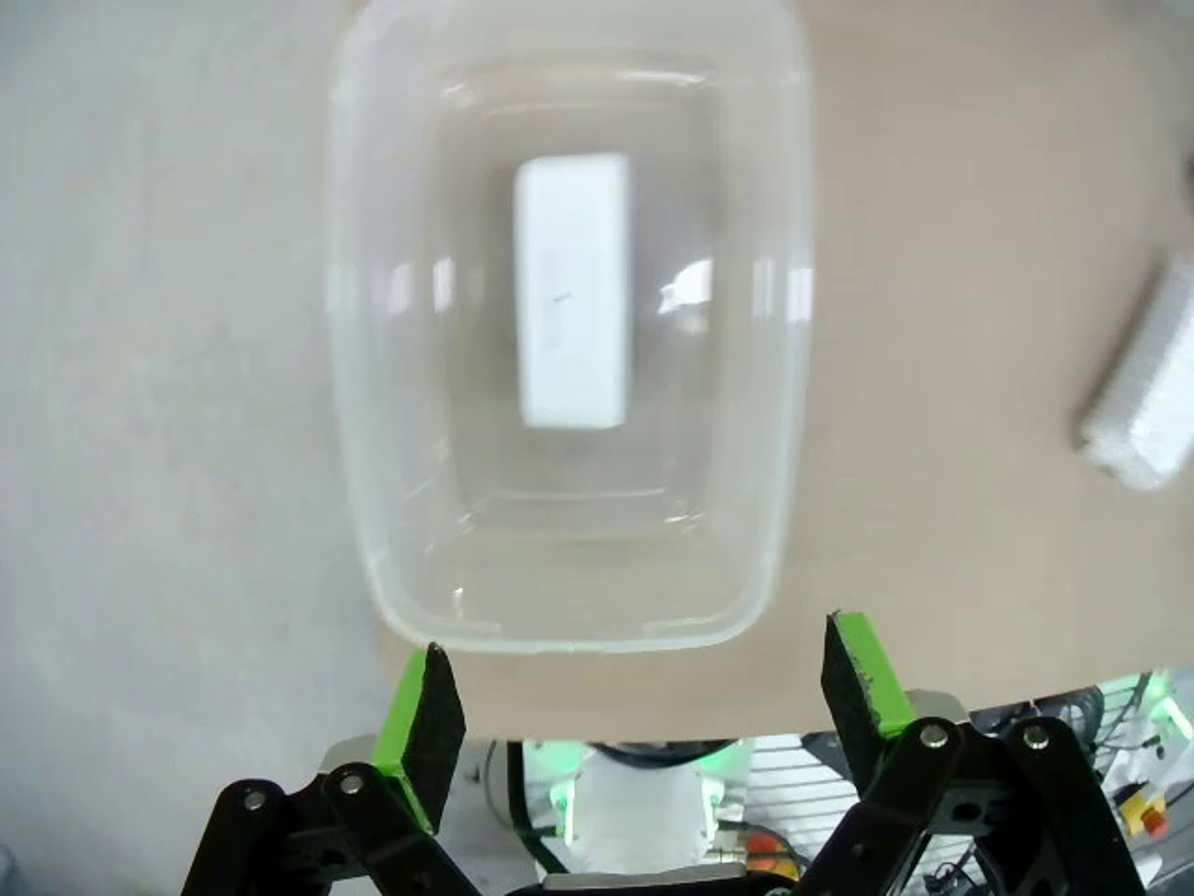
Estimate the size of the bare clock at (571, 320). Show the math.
Actual span ≈ 13.7 cm
Opposite edges: (571, 155), (571, 428)
Apparent span = 428 − 155 = 273 px
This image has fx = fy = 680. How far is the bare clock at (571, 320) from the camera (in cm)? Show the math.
Distance from the camera = focal length × actual span ÷ apparent span = 680 × 13.7 ÷ 273 = 34.1 cm
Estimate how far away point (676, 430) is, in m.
0.410
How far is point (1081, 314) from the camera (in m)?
0.379
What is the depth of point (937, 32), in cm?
32.3
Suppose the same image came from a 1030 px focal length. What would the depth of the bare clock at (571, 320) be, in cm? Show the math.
Distance from the camera = focal length × actual span ÷ apparent span = 1030 × 13.7 ÷ 273 = 51.7 cm
